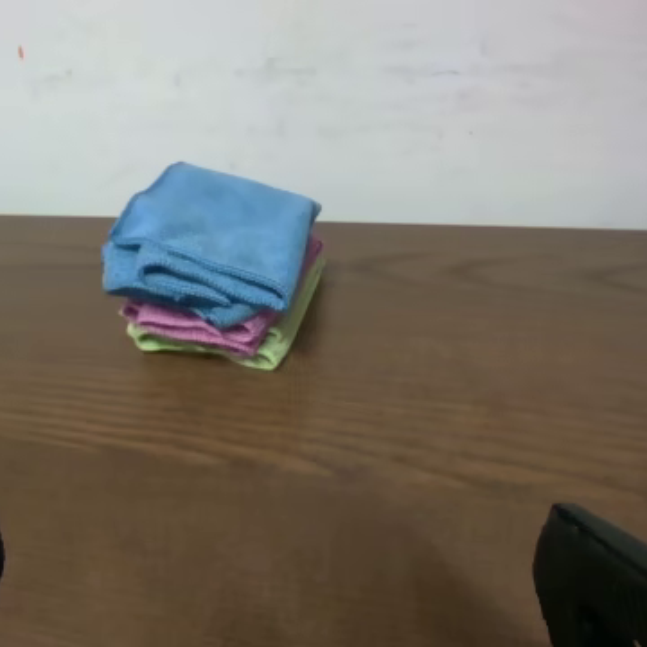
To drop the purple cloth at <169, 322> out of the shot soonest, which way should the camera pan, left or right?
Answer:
Right
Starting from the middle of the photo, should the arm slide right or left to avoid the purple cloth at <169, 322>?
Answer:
Right
